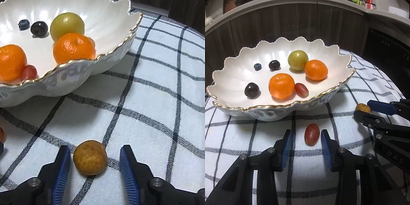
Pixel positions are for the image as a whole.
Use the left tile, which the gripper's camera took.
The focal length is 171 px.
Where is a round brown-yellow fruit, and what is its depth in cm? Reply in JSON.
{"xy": [90, 157], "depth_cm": 11.4}
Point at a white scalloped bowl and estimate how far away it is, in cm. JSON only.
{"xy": [70, 79], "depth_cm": 12.2}
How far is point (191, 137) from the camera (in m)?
0.142
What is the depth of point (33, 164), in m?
0.130
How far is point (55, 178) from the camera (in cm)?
8.4
